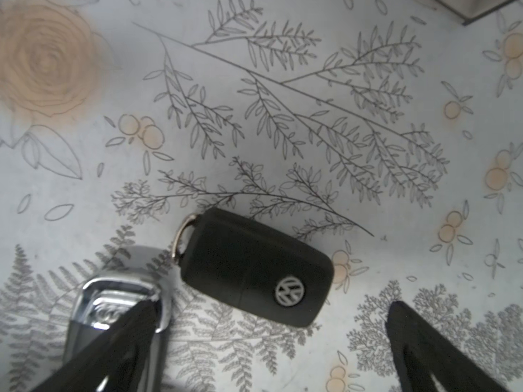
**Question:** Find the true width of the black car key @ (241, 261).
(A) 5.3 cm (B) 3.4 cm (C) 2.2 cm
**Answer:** B

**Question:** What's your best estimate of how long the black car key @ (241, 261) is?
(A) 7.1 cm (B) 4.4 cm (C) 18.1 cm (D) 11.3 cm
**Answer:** A

